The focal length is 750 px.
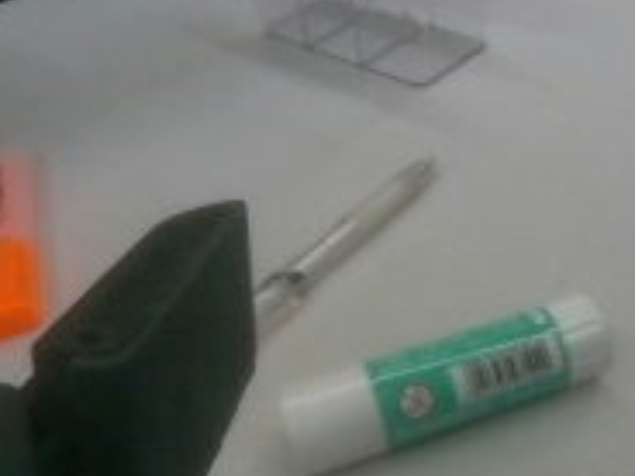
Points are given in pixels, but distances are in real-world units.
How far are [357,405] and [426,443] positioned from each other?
1.11 inches

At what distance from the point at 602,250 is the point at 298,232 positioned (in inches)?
4.65

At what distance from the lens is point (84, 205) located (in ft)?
1.117

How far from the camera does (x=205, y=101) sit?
395mm

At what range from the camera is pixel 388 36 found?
0.375 metres

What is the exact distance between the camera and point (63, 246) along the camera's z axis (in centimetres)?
32.1

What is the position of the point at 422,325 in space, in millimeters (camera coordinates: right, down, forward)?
(36, 30, 255)

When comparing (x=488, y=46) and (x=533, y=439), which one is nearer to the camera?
(x=533, y=439)

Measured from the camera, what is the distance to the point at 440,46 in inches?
14.88

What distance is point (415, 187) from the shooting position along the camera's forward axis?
310 millimetres

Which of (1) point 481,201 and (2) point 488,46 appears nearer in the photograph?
(1) point 481,201

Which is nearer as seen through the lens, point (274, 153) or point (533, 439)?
point (533, 439)

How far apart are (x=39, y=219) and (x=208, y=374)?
27.2 cm

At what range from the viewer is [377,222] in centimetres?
29.9

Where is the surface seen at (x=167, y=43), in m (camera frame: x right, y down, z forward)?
(-0.086, -0.115, 0.452)

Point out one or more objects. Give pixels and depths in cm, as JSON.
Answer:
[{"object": "glue stick", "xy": [450, 381], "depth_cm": 21.0}, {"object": "pen", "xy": [343, 243], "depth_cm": 29.1}]

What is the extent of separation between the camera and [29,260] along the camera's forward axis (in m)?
0.302

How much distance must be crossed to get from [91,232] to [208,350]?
0.252m
